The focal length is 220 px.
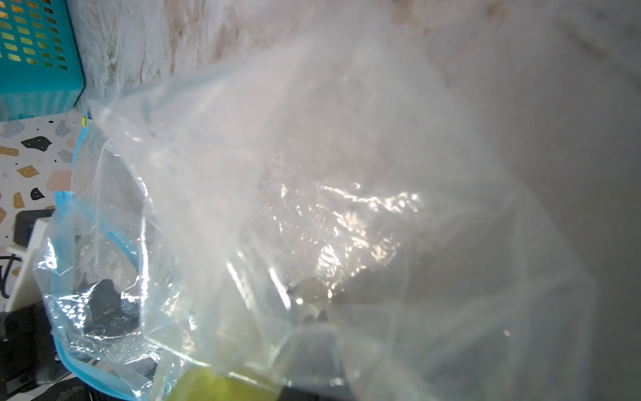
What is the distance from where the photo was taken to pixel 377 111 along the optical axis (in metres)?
0.074

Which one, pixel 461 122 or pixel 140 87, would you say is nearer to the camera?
pixel 461 122

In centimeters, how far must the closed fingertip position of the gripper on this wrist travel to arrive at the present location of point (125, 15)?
27.1

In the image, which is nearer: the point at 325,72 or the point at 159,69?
the point at 325,72

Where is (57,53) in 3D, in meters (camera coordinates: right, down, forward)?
(-0.341, -0.179, 0.296)

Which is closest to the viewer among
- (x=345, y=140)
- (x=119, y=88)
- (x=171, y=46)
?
(x=345, y=140)

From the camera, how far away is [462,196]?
63 mm

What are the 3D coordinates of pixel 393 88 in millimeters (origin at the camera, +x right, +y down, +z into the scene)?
(24, -32, 69)

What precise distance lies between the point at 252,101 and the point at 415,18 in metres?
0.076

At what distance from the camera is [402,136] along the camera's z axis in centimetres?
7.0

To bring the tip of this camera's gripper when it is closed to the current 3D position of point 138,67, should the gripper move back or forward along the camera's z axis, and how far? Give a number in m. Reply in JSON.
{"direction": "forward", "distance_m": 0.098}

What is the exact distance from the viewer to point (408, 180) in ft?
0.235

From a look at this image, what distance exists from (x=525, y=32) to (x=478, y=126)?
0.020 metres

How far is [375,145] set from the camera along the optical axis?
3.00 inches

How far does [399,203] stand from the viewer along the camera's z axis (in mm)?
75

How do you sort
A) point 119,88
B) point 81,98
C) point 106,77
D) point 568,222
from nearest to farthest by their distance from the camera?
point 568,222
point 119,88
point 106,77
point 81,98

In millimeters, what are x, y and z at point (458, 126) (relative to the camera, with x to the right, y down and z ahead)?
(39, -18, 61)

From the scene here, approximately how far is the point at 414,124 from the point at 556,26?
0.032m

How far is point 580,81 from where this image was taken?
47 mm

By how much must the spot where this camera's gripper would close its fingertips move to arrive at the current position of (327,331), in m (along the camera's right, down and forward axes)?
(0.003, -0.005, -0.012)

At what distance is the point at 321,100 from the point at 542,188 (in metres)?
0.070

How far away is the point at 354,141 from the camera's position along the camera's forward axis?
8.1 centimetres

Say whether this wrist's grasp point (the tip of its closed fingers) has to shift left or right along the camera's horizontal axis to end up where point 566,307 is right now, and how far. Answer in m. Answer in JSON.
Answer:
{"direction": "right", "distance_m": 0.060}

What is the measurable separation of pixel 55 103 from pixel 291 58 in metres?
0.485

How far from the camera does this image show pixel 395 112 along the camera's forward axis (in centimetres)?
7.0

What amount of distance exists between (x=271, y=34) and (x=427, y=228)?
0.095 meters
